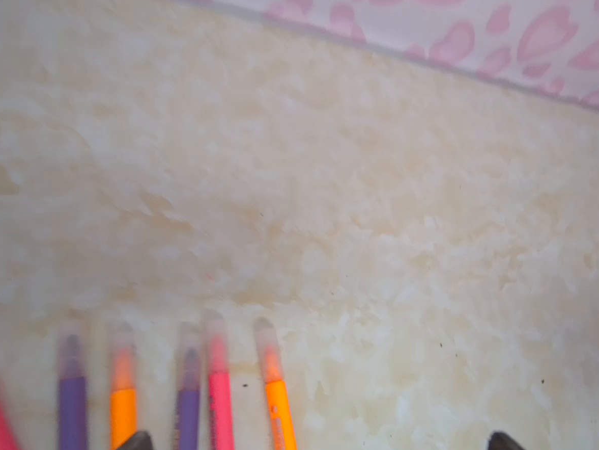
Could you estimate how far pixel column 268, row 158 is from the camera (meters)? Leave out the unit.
0.336
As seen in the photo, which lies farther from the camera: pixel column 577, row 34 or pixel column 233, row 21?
pixel column 577, row 34
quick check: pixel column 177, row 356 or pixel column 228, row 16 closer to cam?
pixel column 177, row 356
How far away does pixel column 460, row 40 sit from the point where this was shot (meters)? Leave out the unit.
0.475
